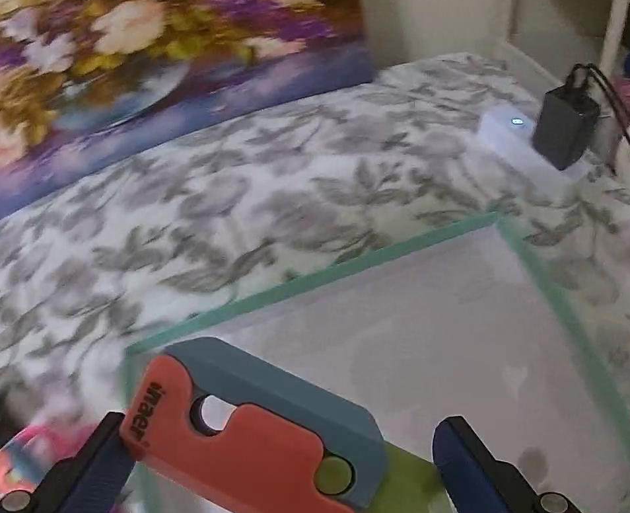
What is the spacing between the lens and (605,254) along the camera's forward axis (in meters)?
0.29

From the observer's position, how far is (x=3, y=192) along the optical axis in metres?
0.39

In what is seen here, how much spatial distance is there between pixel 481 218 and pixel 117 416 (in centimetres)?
27.2

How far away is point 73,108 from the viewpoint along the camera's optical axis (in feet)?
1.20

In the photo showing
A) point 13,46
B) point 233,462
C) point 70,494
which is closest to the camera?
point 70,494

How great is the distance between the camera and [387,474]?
0.10m

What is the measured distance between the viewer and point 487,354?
250 millimetres

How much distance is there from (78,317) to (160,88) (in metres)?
0.25

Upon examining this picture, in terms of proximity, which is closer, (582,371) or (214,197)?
(582,371)

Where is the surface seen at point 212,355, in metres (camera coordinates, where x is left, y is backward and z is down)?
(0.027, -0.103, 0.026)

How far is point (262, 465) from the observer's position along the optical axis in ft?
0.30

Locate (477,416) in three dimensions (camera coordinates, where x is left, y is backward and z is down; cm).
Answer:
(-10.4, -22.7, 9.7)

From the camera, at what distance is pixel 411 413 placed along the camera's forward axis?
0.766 ft

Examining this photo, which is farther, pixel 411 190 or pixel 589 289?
pixel 411 190

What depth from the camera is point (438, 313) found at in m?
0.27

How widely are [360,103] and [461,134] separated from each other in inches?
4.61

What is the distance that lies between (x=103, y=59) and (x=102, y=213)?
0.17 metres

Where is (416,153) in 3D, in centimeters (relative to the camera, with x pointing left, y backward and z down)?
(-9.8, -37.5, -10.0)

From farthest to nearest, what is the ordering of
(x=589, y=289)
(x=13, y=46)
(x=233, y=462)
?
(x=13, y=46) > (x=589, y=289) > (x=233, y=462)

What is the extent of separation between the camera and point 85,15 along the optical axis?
30.9cm

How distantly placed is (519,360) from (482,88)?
0.35 metres

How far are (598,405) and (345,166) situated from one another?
29.0cm

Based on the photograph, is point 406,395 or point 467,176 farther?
point 467,176
